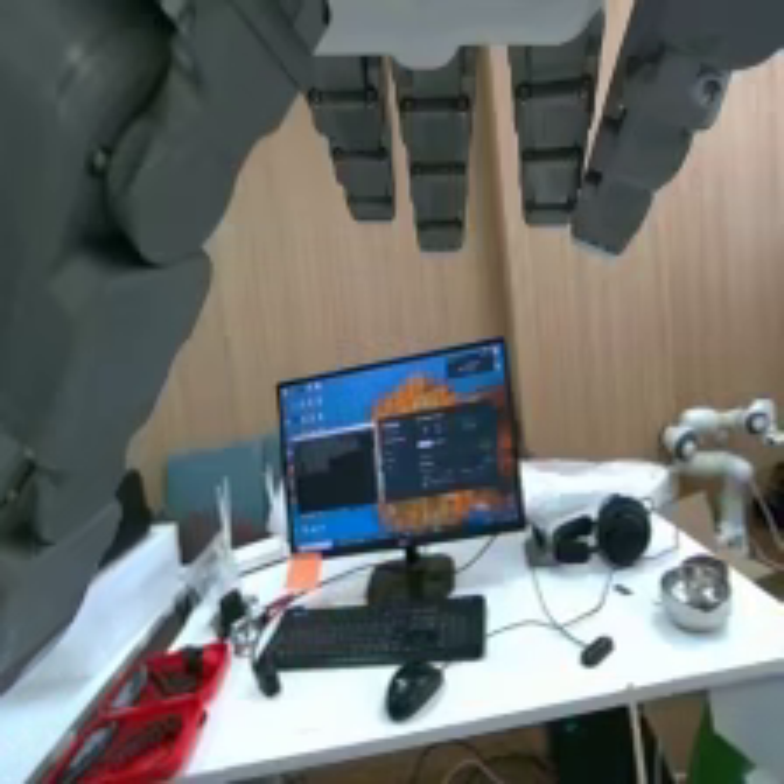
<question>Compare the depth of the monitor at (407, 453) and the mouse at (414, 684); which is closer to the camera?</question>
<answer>That would be the mouse.</answer>
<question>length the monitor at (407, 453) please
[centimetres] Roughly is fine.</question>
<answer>Roughly 55 centimetres.</answer>
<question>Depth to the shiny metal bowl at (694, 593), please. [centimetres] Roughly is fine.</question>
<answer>The camera is 82 centimetres from the shiny metal bowl at (694, 593).</answer>
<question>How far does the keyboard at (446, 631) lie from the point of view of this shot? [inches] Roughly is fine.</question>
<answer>Maybe 36 inches.</answer>
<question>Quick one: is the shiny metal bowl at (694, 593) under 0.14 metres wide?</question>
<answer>yes</answer>
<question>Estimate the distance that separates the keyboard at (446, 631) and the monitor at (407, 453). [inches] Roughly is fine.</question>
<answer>Approximately 12 inches.</answer>
